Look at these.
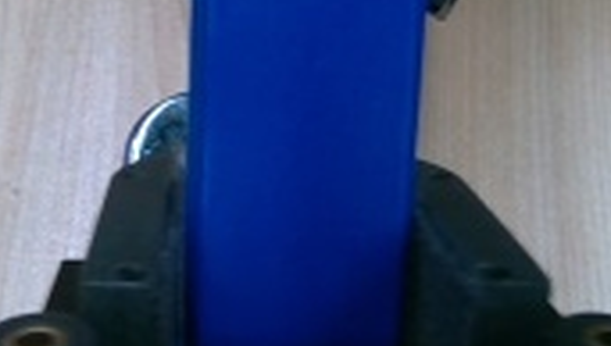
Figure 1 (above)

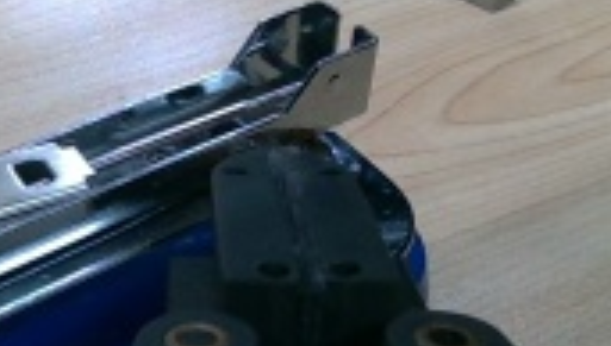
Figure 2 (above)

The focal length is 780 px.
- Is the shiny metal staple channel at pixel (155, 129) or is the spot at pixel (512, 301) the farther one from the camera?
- the spot at pixel (512, 301)
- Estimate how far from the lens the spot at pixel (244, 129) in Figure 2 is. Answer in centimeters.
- 10 centimeters
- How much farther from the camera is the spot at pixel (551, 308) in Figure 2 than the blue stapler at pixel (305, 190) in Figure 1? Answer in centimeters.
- 7 centimeters
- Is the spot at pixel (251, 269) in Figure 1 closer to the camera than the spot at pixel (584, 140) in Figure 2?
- yes
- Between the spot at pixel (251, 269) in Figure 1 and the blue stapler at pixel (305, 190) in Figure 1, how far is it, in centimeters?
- 1 centimeter
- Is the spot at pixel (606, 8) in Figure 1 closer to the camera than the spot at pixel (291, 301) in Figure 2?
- no
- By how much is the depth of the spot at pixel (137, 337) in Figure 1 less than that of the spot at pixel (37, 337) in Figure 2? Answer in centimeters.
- 2 centimeters
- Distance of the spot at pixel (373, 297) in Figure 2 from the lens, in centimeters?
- 8 centimeters
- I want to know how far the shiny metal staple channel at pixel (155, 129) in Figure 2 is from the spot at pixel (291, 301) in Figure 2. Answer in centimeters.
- 3 centimeters
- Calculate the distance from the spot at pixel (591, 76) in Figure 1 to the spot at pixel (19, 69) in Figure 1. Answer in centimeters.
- 13 centimeters
